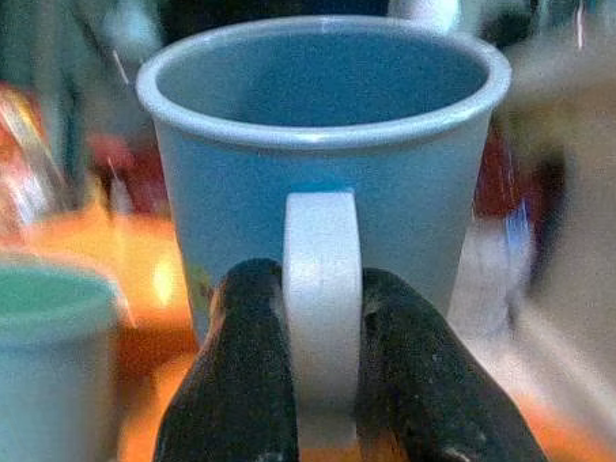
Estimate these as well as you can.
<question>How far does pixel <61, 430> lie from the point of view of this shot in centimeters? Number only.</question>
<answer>19.4</answer>
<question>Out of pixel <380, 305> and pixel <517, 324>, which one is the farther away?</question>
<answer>pixel <517, 324></answer>
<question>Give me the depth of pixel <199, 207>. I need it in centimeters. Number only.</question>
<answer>11.9</answer>
